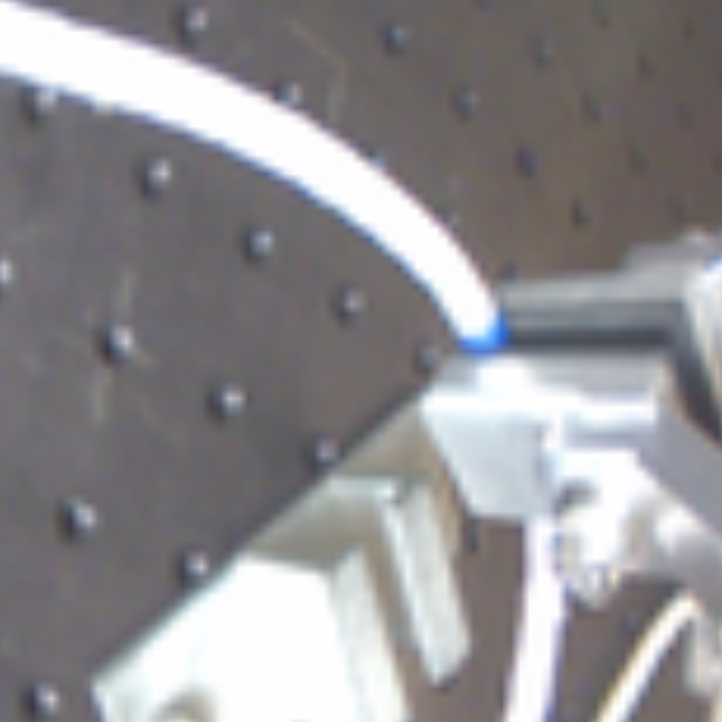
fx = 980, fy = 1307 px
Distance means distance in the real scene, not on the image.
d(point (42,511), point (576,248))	163 mm
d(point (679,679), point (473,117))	157 mm
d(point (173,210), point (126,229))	11 mm
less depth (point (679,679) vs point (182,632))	Point (182,632)
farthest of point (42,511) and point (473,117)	Point (473,117)
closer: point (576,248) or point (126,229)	Point (126,229)
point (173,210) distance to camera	183 mm
